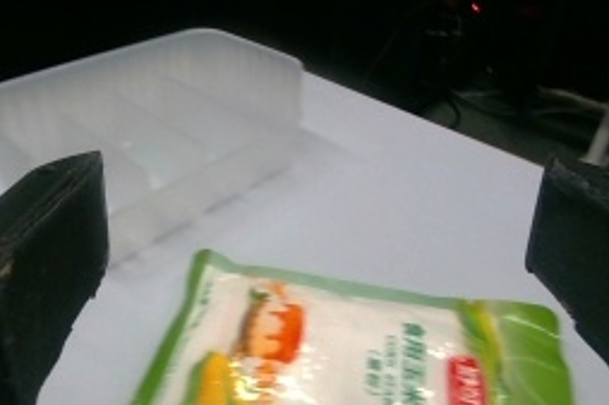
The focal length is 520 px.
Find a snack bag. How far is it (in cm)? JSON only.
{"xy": [305, 360], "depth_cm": 26.3}
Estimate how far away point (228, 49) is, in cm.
49.6
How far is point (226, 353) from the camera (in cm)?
26.6
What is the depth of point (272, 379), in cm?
25.3
